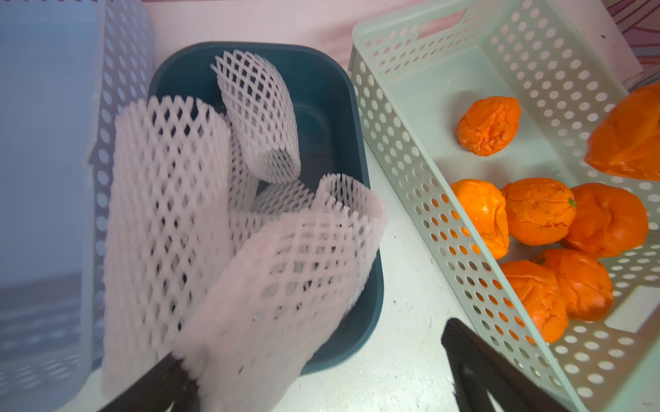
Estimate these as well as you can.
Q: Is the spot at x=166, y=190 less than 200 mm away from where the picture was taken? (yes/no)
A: yes
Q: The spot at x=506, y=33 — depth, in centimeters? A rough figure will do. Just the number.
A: 30
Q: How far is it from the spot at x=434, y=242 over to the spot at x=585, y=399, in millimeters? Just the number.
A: 141
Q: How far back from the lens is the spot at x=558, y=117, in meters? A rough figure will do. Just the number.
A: 0.29
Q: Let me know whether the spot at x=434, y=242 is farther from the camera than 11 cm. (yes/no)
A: yes
